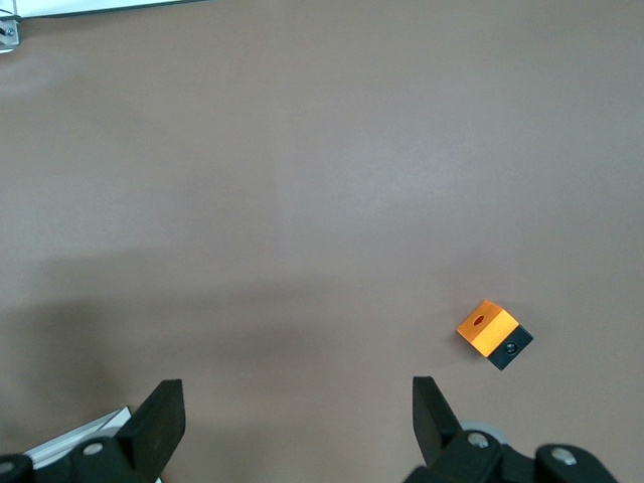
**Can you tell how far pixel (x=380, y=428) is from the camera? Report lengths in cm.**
66.6 centimetres

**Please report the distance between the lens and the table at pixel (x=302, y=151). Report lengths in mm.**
643 millimetres

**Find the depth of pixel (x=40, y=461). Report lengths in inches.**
24.8 inches

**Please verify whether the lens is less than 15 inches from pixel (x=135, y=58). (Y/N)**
N

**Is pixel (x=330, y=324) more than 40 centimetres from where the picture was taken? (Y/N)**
Y

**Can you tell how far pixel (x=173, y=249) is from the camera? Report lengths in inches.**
26.1 inches

